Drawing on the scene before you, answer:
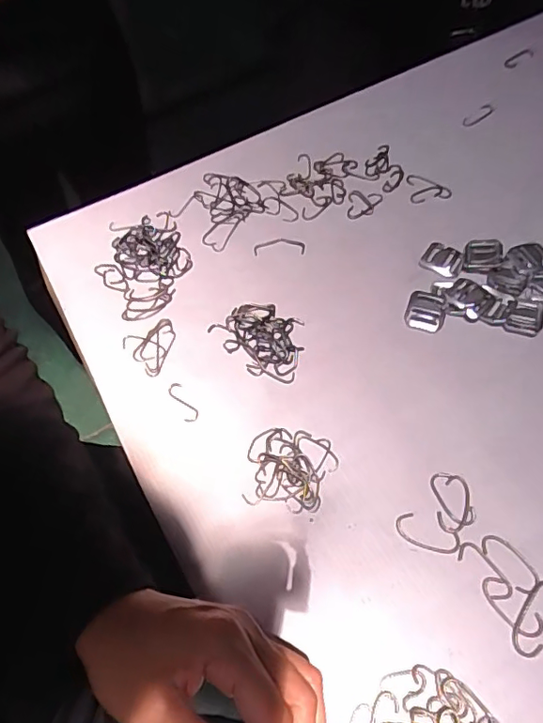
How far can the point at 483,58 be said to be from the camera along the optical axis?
60.8cm

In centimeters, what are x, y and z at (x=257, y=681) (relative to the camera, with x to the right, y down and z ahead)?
(-0.6, 13.7, 22.5)

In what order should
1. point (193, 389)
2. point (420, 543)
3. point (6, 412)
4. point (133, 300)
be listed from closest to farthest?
point (6, 412) → point (420, 543) → point (193, 389) → point (133, 300)

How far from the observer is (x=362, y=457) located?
0.37 meters

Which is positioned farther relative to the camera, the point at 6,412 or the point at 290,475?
the point at 290,475

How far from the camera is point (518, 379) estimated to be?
399 mm

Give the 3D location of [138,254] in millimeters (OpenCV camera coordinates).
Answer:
(-120, -97, 476)

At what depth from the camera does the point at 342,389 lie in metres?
0.40

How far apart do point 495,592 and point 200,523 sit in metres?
0.19

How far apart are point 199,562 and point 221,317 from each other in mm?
190

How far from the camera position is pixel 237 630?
0.24 metres

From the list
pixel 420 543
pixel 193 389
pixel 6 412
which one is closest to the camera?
pixel 6 412

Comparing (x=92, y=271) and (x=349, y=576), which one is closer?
(x=349, y=576)

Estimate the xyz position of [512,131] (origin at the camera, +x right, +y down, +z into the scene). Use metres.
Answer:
(0.247, -0.235, 0.538)

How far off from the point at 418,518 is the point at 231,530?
0.12 m

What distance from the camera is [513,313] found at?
42.2 cm

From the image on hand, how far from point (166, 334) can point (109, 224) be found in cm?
14.4

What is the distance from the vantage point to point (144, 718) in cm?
22.0

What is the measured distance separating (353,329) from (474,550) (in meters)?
0.19

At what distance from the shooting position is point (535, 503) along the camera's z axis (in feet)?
1.16

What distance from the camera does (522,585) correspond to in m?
0.33

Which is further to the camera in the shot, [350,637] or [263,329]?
[263,329]

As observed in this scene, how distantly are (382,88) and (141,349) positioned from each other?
41.2 centimetres
